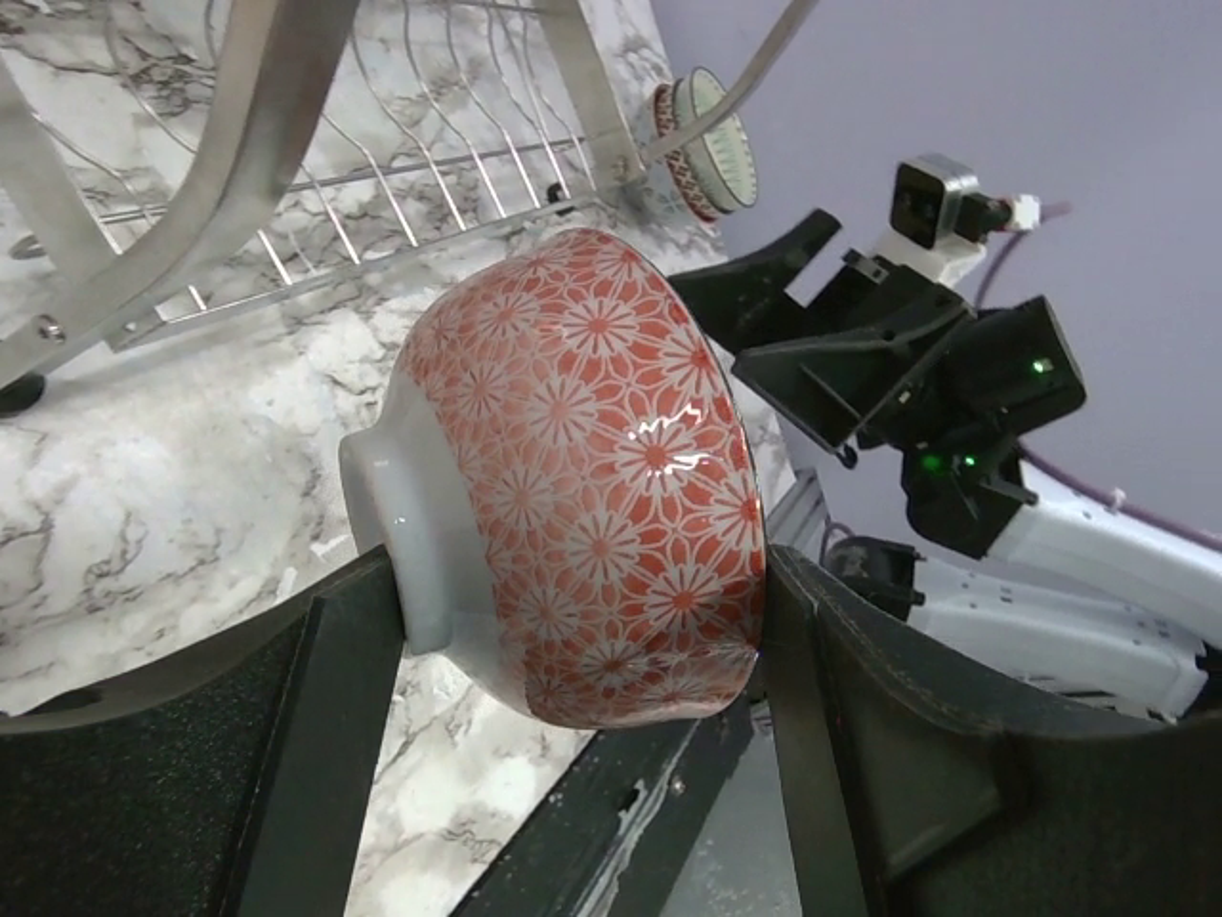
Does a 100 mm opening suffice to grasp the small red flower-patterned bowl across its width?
Yep.

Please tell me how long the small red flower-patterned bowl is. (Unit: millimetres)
94 mm.

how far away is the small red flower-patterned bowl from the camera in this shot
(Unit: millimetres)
123 mm.

